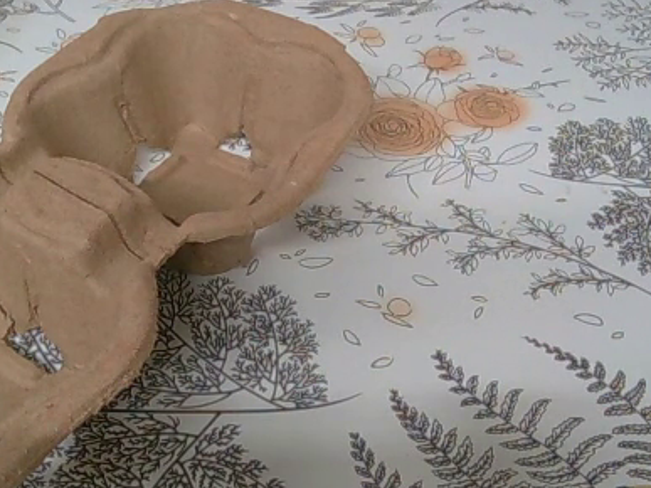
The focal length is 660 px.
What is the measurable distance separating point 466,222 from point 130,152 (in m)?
0.12

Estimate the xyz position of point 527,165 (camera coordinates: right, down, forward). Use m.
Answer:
(0.077, -0.030, 0.260)

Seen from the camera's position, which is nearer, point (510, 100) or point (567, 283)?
point (567, 283)

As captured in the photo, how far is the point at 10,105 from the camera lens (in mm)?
202

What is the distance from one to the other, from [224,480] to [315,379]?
0.04 meters

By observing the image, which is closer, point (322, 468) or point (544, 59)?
point (322, 468)

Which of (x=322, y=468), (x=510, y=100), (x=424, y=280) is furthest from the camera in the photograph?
(x=510, y=100)

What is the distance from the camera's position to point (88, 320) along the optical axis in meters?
0.17

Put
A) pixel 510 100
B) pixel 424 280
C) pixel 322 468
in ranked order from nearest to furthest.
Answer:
1. pixel 322 468
2. pixel 424 280
3. pixel 510 100

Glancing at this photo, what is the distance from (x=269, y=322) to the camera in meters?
0.20

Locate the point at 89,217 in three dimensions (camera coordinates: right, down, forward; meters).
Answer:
(-0.062, -0.007, 0.170)

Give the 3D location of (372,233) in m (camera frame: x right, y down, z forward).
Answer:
(0.016, -0.004, 0.231)

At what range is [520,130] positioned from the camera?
0.28m

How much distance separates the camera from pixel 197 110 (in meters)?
0.25

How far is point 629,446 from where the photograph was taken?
18.1cm

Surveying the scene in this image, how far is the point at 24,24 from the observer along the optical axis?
0.32m

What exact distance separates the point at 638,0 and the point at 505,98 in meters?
0.12

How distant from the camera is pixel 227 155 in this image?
255 mm

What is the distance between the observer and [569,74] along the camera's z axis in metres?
0.30

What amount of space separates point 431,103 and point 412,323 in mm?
118

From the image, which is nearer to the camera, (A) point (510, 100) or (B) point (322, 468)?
(B) point (322, 468)

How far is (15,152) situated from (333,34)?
178mm

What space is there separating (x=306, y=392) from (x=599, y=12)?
265 millimetres
